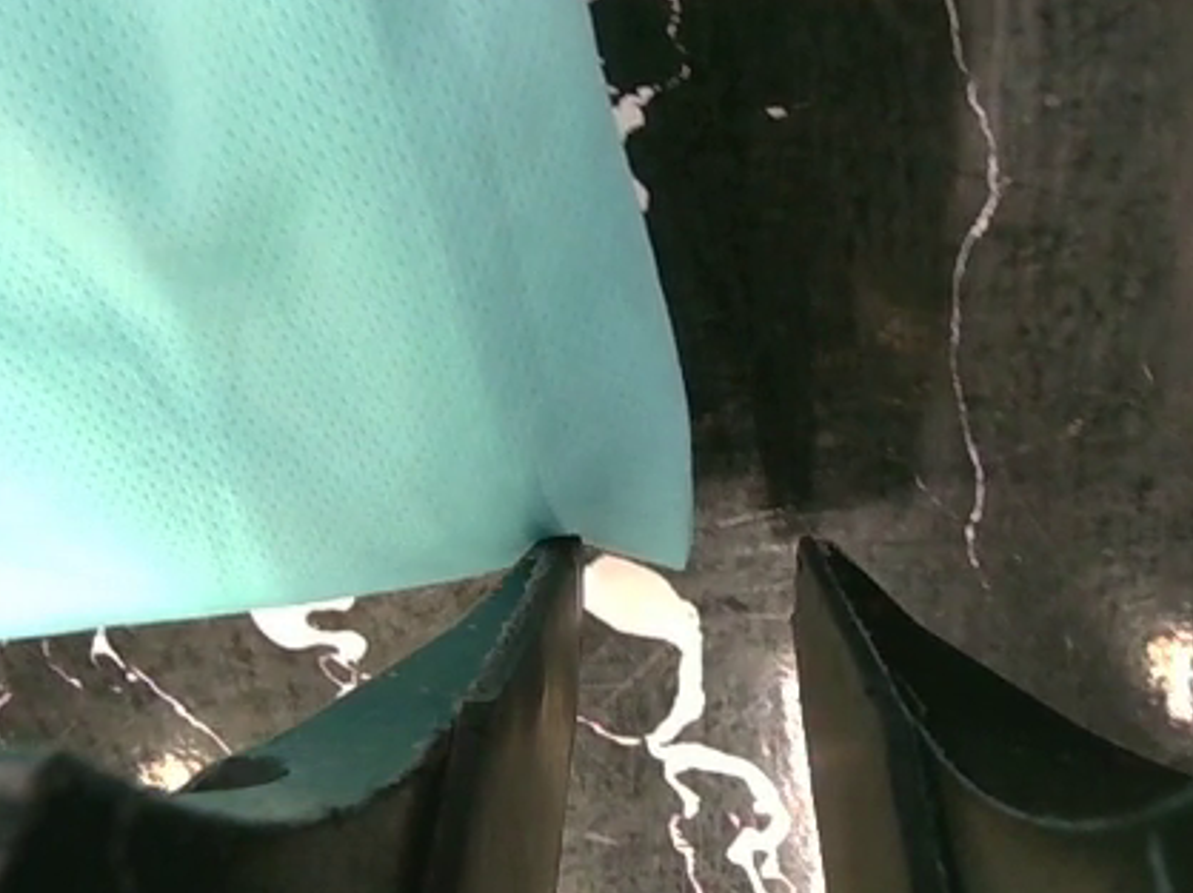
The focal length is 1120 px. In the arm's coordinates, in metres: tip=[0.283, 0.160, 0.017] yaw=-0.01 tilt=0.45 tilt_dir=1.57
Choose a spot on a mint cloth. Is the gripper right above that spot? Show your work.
Mint cloth: at (212, 272)
Going straight down, the gripper lands at: (683, 537)
Offset right in the picture ≈ -0.054 m
Offset up in the picture ≈ 0.042 m
Picture right, in the arm's axes = (cos(yaw), sin(yaw)) = (cos(-0.01), sin(-0.01)) = (1.000, -0.010)
Picture up, in the arm's axes = (-sin(yaw), cos(yaw)) = (0.010, 1.000)
Move = offset right × picture right + offset up × picture up = -0.054 × (1.000, -0.010) + 0.042 × (0.010, 1.000) = (-0.054, 0.043) m
Target = tip + move = (0.283, 0.160) + (-0.054, 0.043) = (0.229, 0.203) m
Length of the move = √((-0.054)² + 0.043²) = 0.069 m
Lined up (within 0.02 m)? 0.069 ≥ 0.02, so no
